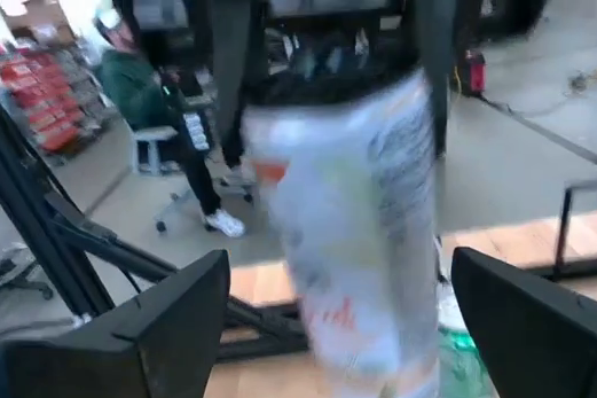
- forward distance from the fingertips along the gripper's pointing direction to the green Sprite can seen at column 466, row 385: 16.3 centimeters
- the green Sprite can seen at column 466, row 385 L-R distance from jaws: 13.8 centimeters right
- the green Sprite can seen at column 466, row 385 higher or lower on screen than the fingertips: lower
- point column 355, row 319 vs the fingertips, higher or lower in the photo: lower
